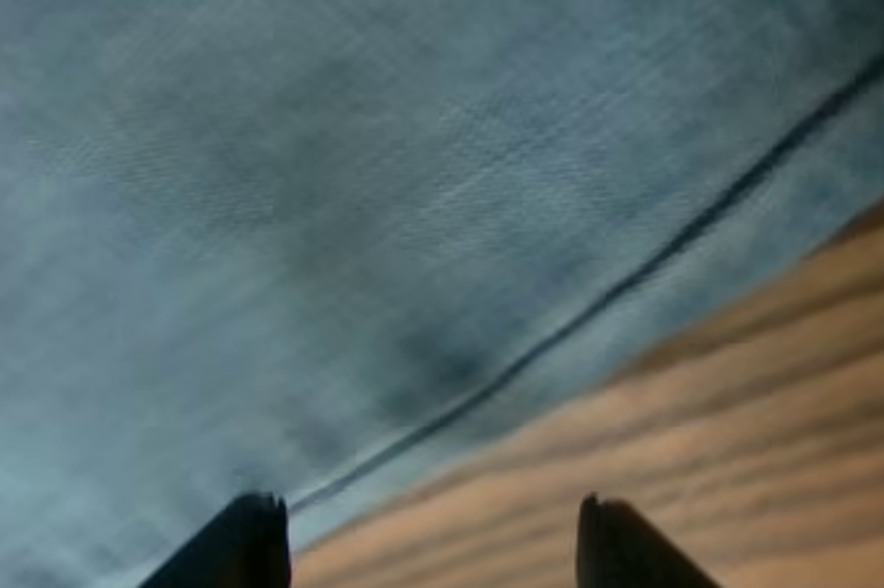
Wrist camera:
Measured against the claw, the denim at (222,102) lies left.
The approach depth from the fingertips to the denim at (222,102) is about 0.013 meters.
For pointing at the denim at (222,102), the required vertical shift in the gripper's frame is up.
